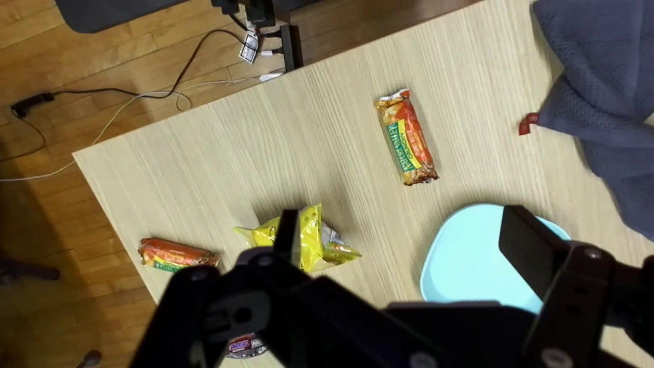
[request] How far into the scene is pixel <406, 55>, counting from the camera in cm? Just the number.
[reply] 46.1
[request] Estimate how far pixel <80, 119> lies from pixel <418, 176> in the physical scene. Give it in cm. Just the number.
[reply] 131.6
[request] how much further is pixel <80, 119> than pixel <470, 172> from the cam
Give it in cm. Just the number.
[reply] 81.7
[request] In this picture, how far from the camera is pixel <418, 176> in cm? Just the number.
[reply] 48.1
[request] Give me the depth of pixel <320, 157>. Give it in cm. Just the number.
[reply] 51.7
